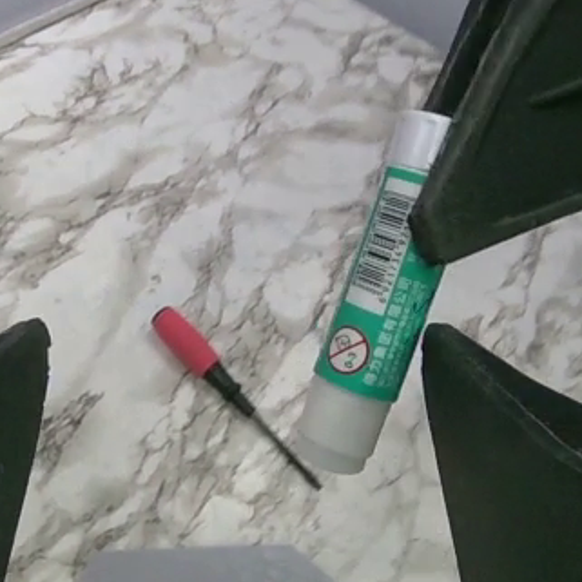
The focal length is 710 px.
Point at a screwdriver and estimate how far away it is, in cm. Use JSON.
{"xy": [178, 332], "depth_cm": 49.9}
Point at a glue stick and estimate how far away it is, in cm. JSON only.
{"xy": [372, 339], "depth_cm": 14.7}
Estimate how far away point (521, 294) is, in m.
0.608
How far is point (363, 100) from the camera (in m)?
0.732
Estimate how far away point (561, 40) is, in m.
0.142
